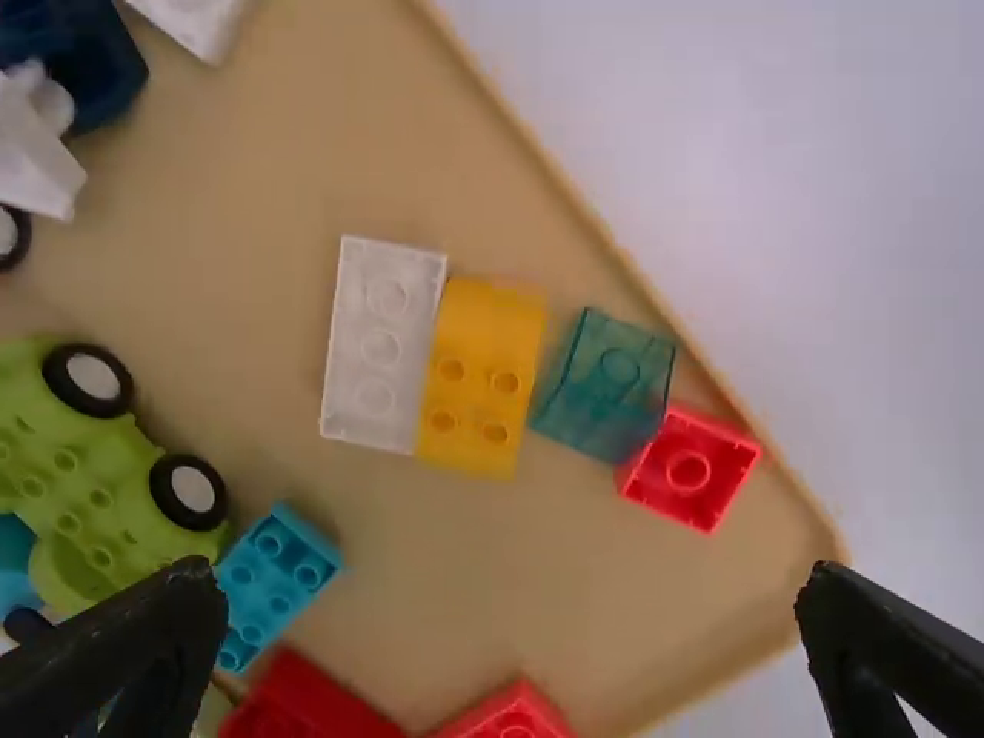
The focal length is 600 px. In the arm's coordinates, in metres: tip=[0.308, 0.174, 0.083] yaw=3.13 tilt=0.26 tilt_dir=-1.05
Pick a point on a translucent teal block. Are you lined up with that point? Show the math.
Translucent teal block: at (600, 403)
Going straight down, the gripper lands at: (549, 413)
Offset right in the picture ≈ 0.016 m
Offset up in the picture ≈ 0.003 m
Picture right, in the arm's axes = (cos(yaw), sin(yaw)) = (cos(3.13), sin(3.13)) = (-1.000, 0.012)
Picture up, in the arm's axes = (-sin(yaw), cos(yaw)) = (-0.012, -1.000)
Move = offset right × picture right + offset up × picture up = 0.016 × (-1.000, 0.012) + 0.003 × (-0.012, -1.000) = (-0.016, -0.003) m
Goal = tip + move = (0.308, 0.174) + (-0.016, -0.003) = (0.292, 0.171) m
Distance to move = √((-0.016)² + (-0.003)²) = 0.016 m
Lined up (within 0.02 m)? 0.016 < 0.02, so yes
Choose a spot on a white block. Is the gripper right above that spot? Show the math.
White block: at (391, 285)
Going straight down, the gripper lands at: (549, 413)
Offset right in the picture ≈ -0.047 m
Offset up in the picture ≈ 0.040 m
Picture right, in the arm's axes = (cos(yaw), sin(yaw)) = (cos(3.13), sin(3.13)) = (-1.000, 0.012)
Picture up, in the arm's axes = (-sin(yaw), cos(yaw)) = (-0.012, -1.000)
Move = offset right × picture right + offset up × picture up = -0.047 × (-1.000, 0.012) + 0.040 × (-0.012, -1.000) = (0.047, -0.041) m
Goal = tip + move = (0.308, 0.174) + (0.047, -0.041) = (0.355, 0.133) m
Distance to move = √(0.047² + (-0.041)²) = 0.062 m
Lined up (within 0.02 m)? 0.062 ≥ 0.02, so no
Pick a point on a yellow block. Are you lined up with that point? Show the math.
Yellow block: at (489, 326)
Going straight down, the gripper lands at: (549, 413)
Offset right in the picture ≈ -0.016 m
Offset up in the picture ≈ 0.029 m
Picture right, in the arm's axes = (cos(yaw), sin(yaw)) = (cos(3.13), sin(3.13)) = (-1.000, 0.012)
Picture up, in the arm's axes = (-sin(yaw), cos(yaw)) = (-0.012, -1.000)
Move = offset right × picture right + offset up × picture up = -0.016 × (-1.000, 0.012) + 0.029 × (-0.012, -1.000) = (0.016, -0.029) m
Goal = tip + move = (0.308, 0.174) + (0.016, -0.029) = (0.324, 0.145) m
Distance to move = √(0.016² + (-0.029)²) = 0.033 m
Lined up (within 0.02 m)? 0.033 ≥ 0.02, so no
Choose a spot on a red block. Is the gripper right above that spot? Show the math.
Red block: at (688, 475)
Going straight down, the gripper lands at: (549, 413)
Offset right in the picture ≈ 0.043 m
Offset up in the picture ≈ -0.018 m
Picture right, in the arm's axes = (cos(yaw), sin(yaw)) = (cos(3.13), sin(3.13)) = (-1.000, 0.012)
Picture up, in the arm's axes = (-sin(yaw), cos(yaw)) = (-0.012, -1.000)
Move = offset right × picture right + offset up × picture up = 0.043 × (-1.000, 0.012) + (-0.018) × (-0.012, -1.000) = (-0.043, 0.019) m
Goal = tip + move = (0.308, 0.174) + (-0.043, 0.019) = (0.265, 0.193) m
Distance to move = √((-0.043)² + 0.019²) = 0.047 m
Lined up (within 0.02 m)? 0.047 ≥ 0.02, so no
